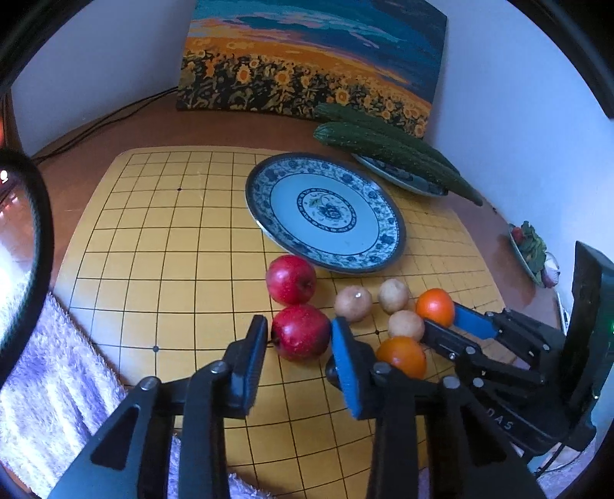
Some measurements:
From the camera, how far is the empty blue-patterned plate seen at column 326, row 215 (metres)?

approx. 0.201 m

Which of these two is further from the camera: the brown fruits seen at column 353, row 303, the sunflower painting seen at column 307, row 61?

the sunflower painting

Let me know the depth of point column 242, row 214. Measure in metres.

approx. 0.181 m

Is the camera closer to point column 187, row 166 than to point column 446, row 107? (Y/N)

Y

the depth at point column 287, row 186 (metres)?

approx. 0.209 m

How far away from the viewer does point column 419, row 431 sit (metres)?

approx. 0.114 m

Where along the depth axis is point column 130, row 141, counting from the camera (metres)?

approx. 0.213 m

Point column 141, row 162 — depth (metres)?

approx. 0.188 m

